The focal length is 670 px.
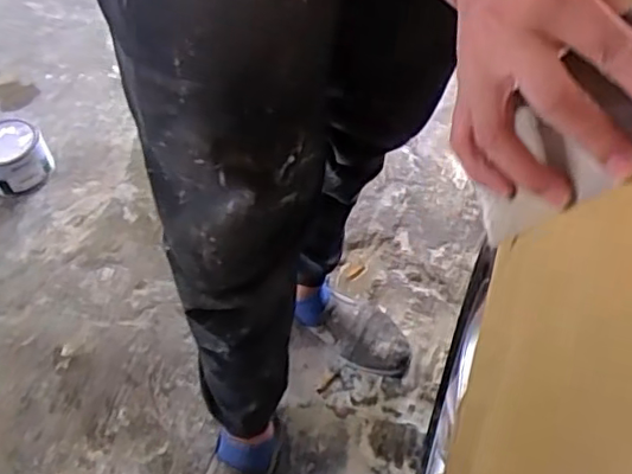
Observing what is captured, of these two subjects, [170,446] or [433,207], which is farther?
[433,207]

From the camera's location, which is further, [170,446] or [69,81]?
[69,81]

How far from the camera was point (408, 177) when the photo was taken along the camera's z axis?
1350 millimetres

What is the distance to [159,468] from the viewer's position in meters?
1.02

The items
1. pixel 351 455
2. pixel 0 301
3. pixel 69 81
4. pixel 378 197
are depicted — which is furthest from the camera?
pixel 69 81

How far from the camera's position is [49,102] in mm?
1483

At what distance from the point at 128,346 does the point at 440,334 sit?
533mm

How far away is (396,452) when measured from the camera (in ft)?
3.42

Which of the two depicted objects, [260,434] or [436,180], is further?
[436,180]

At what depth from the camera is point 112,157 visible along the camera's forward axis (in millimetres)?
1387

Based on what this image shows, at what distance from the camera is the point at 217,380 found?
2.912 feet

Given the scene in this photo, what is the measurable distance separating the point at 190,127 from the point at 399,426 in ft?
2.20

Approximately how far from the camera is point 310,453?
104.1 cm

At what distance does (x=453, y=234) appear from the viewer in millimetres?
1269

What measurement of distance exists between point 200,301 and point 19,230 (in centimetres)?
73.0

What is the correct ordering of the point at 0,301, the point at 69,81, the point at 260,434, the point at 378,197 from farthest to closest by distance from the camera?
1. the point at 69,81
2. the point at 378,197
3. the point at 0,301
4. the point at 260,434

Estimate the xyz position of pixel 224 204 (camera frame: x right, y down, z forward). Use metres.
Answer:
(-0.085, -0.030, 0.628)

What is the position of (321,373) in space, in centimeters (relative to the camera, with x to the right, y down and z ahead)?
(1.0, 22.8, 112.1)

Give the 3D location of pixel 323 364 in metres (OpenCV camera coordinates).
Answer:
(0.012, 0.214, 1.127)

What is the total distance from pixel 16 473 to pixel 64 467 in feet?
0.24

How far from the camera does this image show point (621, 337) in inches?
10.49

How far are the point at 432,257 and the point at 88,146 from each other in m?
0.75

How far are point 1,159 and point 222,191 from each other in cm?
86.5
